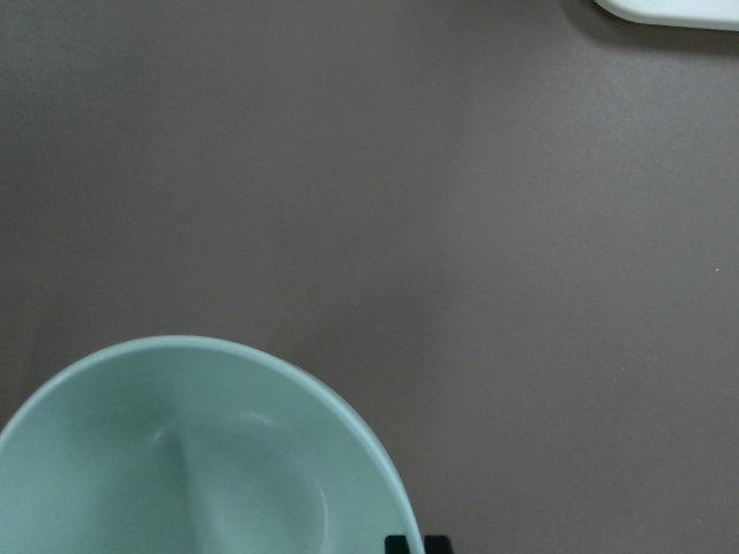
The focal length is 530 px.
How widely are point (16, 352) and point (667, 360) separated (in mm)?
280

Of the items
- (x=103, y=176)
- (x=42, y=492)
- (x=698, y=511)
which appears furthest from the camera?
(x=103, y=176)

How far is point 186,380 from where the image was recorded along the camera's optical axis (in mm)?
178

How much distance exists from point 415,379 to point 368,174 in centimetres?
9.3

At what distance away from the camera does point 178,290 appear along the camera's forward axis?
0.236 m

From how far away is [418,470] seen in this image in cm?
22.0

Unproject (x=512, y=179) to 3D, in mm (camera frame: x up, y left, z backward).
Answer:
(43, -63, -240)

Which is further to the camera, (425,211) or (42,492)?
(425,211)

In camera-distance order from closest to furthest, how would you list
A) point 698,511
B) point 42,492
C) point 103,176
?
point 42,492
point 698,511
point 103,176

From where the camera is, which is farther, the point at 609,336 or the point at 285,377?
the point at 609,336

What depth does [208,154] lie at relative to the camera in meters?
0.246

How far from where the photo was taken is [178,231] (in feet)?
0.788

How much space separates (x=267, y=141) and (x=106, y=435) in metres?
0.140

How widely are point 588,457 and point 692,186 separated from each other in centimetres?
12.8

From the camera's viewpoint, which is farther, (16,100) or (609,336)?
(16,100)

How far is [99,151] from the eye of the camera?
0.247 meters

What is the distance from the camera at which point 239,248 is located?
0.781ft

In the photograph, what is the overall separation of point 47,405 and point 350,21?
0.206 metres

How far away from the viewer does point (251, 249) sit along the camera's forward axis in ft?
0.780

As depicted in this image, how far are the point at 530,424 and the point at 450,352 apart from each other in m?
0.044

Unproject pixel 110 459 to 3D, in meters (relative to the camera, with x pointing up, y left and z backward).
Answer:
(-0.062, 0.088, -0.179)

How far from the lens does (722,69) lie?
246mm

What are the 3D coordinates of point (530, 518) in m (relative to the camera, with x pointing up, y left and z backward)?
(-0.099, -0.065, -0.216)
